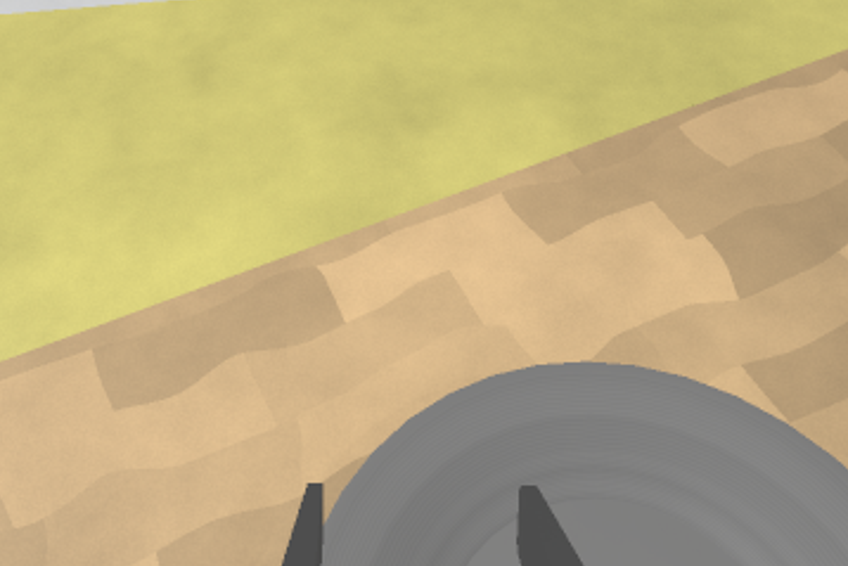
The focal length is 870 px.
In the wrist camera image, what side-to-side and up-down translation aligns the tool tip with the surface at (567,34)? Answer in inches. right 3.0 in; up 2.8 in
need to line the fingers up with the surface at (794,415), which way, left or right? right
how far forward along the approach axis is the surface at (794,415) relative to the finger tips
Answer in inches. 4.3 in
